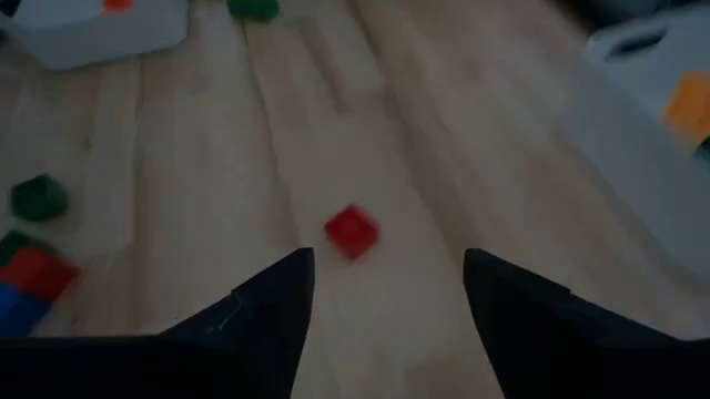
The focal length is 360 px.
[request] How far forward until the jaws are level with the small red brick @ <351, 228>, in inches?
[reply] 6.2 in
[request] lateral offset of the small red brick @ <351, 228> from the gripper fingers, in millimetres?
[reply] 17 mm left
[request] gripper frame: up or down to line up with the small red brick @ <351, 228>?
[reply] down
